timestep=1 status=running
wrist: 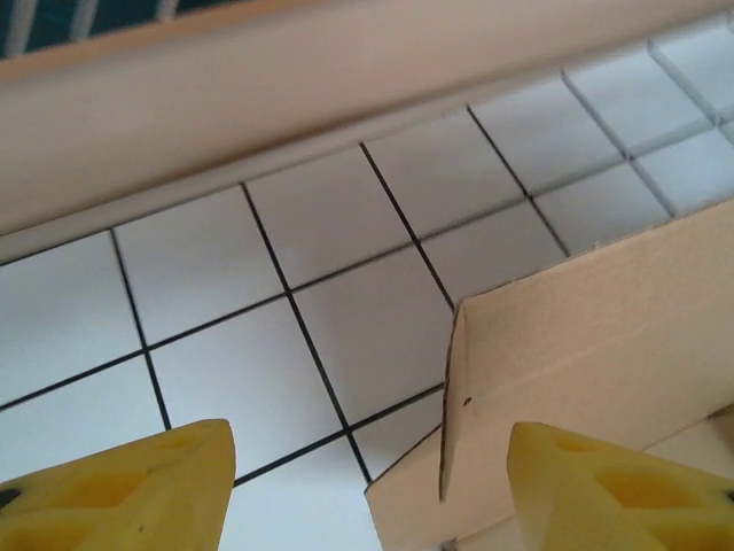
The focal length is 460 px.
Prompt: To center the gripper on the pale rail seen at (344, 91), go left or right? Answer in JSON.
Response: {"estimate": "left"}

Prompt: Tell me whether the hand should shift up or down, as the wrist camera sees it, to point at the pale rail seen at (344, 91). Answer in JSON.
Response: {"estimate": "up"}

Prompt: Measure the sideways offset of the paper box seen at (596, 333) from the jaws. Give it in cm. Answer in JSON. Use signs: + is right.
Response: {"right_cm": 6.8}

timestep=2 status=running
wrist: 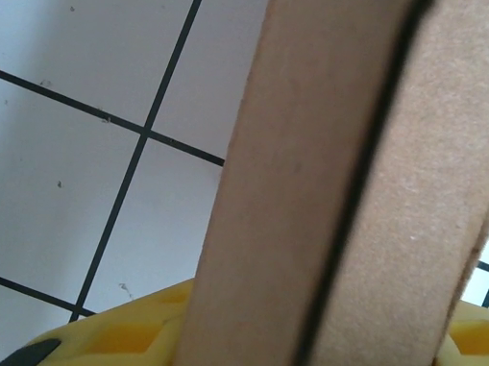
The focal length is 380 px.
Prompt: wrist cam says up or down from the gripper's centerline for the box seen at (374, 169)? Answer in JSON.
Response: {"estimate": "up"}

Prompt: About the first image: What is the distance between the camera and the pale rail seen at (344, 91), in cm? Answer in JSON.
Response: {"estimate_cm": 35.6}

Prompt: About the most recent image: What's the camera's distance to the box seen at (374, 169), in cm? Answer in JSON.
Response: {"estimate_cm": 4.8}

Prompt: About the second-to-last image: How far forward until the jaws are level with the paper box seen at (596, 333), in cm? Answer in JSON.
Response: {"estimate_cm": 4.5}

